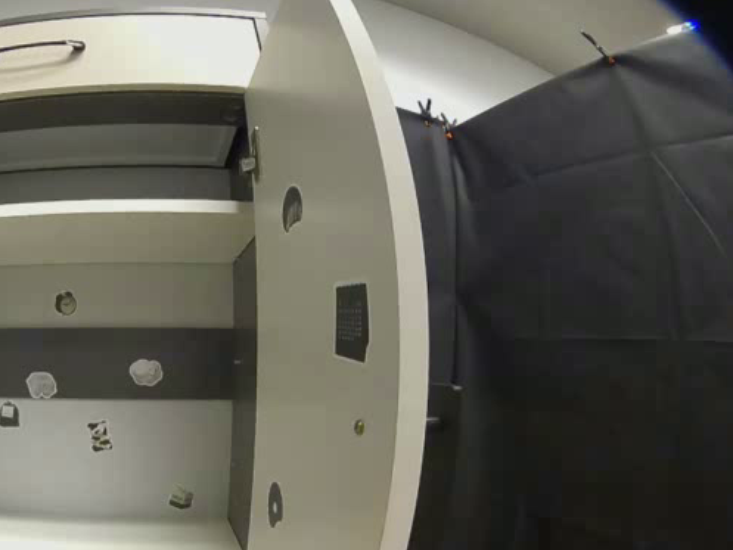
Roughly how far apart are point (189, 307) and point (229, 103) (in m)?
0.341

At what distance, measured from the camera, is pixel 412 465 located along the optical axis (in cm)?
17.9

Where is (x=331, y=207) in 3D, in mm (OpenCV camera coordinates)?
(-17, -41, 259)

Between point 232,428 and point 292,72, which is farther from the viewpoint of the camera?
point 232,428

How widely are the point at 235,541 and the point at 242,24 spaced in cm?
73.6

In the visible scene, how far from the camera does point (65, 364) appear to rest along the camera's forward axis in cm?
54.5

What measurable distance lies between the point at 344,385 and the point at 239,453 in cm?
41.6

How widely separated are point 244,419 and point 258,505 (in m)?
0.209

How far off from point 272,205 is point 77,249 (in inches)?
11.69

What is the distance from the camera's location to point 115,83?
39.8 cm

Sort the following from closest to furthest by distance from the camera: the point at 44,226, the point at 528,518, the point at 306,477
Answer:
the point at 306,477
the point at 44,226
the point at 528,518

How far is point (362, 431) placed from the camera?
205 millimetres

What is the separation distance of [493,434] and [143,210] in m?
0.863

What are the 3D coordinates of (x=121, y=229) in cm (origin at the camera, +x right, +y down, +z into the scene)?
(-24.8, -6.2, 44.5)

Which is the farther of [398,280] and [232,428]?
[232,428]

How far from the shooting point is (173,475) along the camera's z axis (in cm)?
57.8

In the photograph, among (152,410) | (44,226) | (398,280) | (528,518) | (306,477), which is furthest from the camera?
(528,518)

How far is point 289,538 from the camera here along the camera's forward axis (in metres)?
0.267

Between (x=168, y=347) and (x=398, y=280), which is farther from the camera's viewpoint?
(x=168, y=347)

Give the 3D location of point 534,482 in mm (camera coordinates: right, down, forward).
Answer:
(382, 413, 835)

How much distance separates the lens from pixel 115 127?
0.489 metres

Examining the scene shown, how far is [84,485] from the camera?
0.513 metres

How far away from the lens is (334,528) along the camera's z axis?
0.685ft
